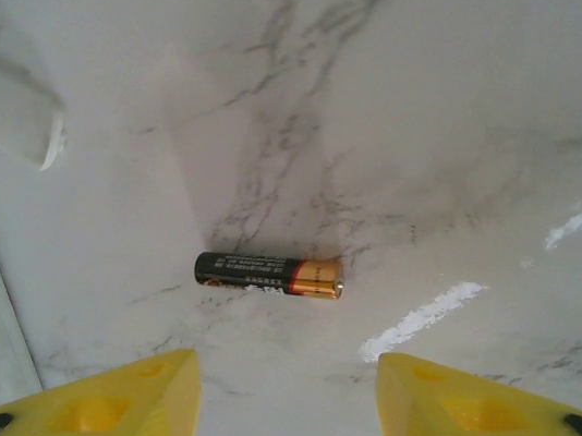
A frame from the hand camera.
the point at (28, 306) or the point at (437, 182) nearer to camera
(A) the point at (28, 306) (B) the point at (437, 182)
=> (B)
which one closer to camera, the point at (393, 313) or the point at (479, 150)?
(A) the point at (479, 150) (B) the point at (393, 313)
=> (A)
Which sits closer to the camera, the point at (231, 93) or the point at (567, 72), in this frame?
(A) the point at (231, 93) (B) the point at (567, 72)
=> (B)
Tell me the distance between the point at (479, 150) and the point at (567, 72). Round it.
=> 0.02 meters
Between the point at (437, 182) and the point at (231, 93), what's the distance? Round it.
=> 0.06 meters
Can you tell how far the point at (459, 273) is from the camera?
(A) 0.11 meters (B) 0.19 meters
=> (A)
